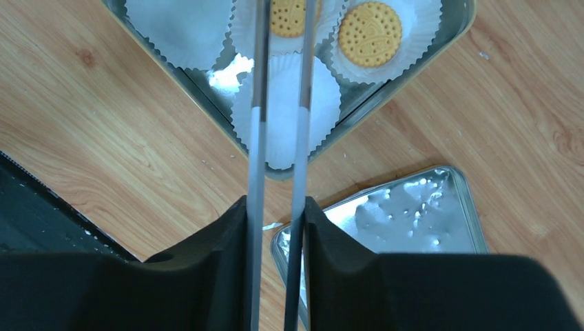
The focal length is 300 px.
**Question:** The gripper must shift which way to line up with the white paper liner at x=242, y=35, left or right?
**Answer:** Left.

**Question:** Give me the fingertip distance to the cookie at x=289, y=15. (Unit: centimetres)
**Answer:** Approximately 15.0 cm.

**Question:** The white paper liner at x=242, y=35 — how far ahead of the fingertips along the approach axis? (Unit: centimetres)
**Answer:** Approximately 13.2 cm.

